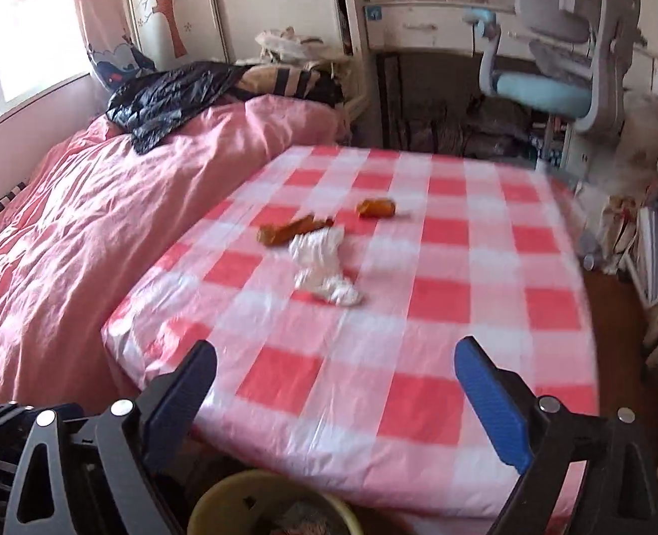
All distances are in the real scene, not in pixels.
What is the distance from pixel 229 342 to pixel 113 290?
19.6cm

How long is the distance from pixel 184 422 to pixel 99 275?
34.6 cm

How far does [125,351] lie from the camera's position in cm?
25.8

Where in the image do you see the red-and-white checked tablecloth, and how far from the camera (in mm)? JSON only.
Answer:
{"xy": [436, 298], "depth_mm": 267}

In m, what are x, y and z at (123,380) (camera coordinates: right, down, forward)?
(-0.253, 0.140, 0.299)

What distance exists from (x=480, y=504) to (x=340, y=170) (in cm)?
47.4

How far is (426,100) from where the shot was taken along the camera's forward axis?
1456 mm

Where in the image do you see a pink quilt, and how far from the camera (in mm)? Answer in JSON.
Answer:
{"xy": [85, 223], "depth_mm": 385}

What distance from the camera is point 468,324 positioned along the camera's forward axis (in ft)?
0.79

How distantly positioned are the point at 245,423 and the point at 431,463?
132 millimetres

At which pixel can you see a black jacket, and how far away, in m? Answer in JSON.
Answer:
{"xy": [170, 98], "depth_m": 0.742}

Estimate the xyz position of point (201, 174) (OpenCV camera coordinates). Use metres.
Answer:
(-0.212, -0.153, 0.465)

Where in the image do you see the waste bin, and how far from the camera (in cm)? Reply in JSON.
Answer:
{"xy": [278, 522], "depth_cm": 40.2}

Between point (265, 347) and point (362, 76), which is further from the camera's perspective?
point (362, 76)

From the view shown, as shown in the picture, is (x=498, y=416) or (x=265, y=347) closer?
(x=498, y=416)

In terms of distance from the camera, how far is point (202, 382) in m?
0.10

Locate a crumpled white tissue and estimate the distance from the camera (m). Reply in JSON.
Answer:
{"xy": [323, 266], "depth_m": 0.296}

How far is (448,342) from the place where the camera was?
231 mm

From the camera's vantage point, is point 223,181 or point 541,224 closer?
point 541,224

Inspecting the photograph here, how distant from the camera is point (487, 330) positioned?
230mm

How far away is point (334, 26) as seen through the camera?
0.91 m

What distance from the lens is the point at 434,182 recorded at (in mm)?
422

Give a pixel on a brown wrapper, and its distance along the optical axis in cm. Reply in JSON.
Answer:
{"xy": [293, 231], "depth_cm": 35.2}
